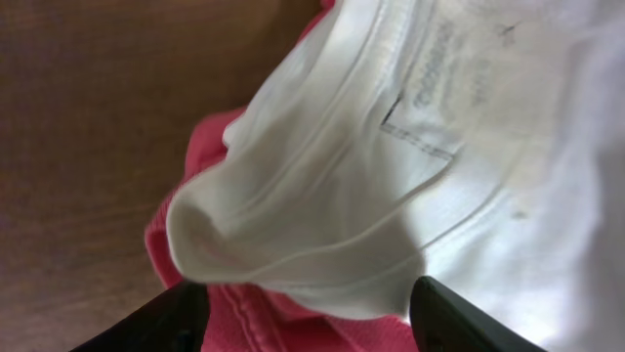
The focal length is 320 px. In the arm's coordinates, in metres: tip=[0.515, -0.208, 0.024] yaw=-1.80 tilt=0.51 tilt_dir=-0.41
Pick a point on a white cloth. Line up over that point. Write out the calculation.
White cloth: at (426, 142)
Spot straight below the gripper: (309, 291)
Error right in the image ≈ 0.034 m
Error up in the image ≈ 0.044 m
Image right, in the arm's axes = (cos(yaw), sin(yaw)) = (cos(-1.80), sin(-1.80)) = (-0.227, -0.974)
Image up, in the arm's axes = (-sin(yaw), cos(yaw)) = (0.974, -0.227)
Move = error right × image right + error up × image up = 0.034 × (-0.227, -0.974) + 0.044 × (0.974, -0.227) = (0.035, -0.043) m
Target = tip + move = (0.515, -0.208) + (0.035, -0.043) = (0.550, -0.251) m
Length of the move = √(0.035² + (-0.043)²) = 0.055 m
Lined up before the move (within 0.02 m)? 0.055 ≥ 0.02, so no
